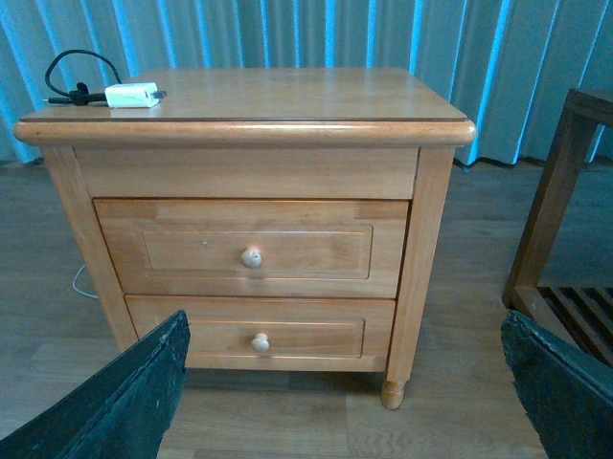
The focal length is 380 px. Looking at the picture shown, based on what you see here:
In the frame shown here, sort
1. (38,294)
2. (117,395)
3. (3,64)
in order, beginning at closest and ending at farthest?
(117,395), (38,294), (3,64)

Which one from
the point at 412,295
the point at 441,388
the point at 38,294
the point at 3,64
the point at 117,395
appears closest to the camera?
the point at 117,395

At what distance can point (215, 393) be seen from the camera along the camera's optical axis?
681mm

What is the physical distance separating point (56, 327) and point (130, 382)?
931 millimetres

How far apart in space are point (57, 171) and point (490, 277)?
0.925m

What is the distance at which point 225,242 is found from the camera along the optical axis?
18.46 inches

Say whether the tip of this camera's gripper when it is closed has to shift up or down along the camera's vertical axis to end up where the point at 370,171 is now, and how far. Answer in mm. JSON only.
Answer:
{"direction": "up", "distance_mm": 90}

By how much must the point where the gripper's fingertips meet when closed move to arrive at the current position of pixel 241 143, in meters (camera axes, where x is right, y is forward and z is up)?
(-0.075, 0.291, 0.115)

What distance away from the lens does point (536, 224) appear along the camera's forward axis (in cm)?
74.9

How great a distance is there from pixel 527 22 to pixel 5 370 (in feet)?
5.866

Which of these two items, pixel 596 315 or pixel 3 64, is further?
pixel 3 64

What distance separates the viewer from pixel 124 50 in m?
1.339

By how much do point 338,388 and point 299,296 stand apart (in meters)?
0.268

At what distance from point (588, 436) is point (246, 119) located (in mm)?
370

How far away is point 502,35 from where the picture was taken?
1371mm

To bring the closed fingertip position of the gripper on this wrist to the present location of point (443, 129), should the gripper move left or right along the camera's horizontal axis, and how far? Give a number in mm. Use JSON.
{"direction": "right", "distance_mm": 128}

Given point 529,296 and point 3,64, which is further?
point 3,64

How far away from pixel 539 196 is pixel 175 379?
0.808 metres

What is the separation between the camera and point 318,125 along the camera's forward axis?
14.99 inches

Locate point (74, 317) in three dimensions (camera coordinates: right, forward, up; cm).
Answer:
(-52.5, 85.0, -18.9)

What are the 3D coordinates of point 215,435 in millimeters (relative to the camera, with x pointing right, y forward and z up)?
(-149, 616, -329)

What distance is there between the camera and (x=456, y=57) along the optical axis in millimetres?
1390

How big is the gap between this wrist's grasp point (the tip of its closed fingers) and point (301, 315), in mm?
439

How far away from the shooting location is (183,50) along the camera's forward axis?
4.481ft

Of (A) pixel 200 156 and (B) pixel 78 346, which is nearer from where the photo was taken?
(A) pixel 200 156

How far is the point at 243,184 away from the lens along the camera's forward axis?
0.425 meters

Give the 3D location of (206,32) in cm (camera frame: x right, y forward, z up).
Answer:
(-35.7, 133.7, 71.2)
